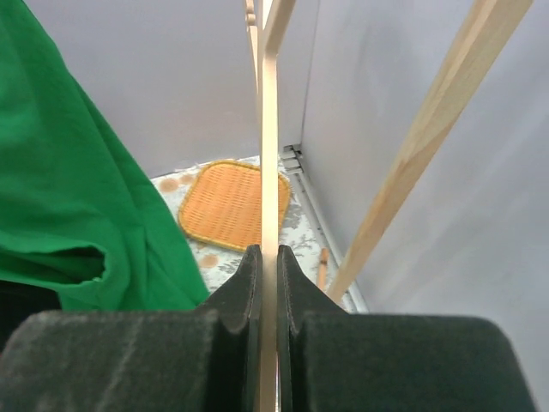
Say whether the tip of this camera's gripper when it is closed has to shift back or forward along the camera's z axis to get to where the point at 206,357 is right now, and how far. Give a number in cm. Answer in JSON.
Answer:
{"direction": "back", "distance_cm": 11.6}

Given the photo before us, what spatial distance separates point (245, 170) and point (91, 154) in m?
0.350

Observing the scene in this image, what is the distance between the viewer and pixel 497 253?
28.8 cm

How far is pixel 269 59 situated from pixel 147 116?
1.779 ft

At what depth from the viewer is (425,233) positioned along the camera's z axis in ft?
1.263

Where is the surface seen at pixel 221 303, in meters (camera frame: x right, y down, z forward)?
(-0.013, 0.023, 0.084)

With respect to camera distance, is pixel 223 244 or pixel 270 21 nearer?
pixel 270 21

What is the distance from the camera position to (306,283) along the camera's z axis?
0.099m

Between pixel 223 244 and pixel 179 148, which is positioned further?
pixel 179 148

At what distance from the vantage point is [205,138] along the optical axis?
27.95 inches

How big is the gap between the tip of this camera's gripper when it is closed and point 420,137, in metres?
0.108

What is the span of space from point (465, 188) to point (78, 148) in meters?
0.419

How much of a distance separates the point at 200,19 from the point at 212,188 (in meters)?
0.307

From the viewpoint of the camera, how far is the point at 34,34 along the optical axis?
0.316m

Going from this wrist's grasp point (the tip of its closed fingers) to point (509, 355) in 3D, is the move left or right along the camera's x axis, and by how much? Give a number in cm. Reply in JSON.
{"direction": "right", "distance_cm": 2.4}

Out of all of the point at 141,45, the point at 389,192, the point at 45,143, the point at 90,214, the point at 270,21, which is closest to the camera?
the point at 270,21

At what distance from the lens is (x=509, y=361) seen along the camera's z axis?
0.032 meters

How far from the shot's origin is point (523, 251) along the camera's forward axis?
262 mm

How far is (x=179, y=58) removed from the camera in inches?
21.91

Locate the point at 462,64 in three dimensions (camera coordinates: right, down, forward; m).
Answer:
(0.084, -0.065, 0.149)

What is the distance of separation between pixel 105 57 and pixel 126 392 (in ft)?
1.990

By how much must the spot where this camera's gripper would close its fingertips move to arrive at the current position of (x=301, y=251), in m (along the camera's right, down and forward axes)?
(0.051, 0.058, 0.486)

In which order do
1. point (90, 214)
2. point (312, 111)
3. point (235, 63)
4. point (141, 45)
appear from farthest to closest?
1. point (312, 111)
2. point (235, 63)
3. point (141, 45)
4. point (90, 214)

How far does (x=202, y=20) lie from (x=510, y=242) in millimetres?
507

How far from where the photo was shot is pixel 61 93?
352 mm

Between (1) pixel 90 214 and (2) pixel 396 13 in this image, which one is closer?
(2) pixel 396 13

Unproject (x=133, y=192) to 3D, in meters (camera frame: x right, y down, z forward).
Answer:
(-0.212, -0.026, 0.503)
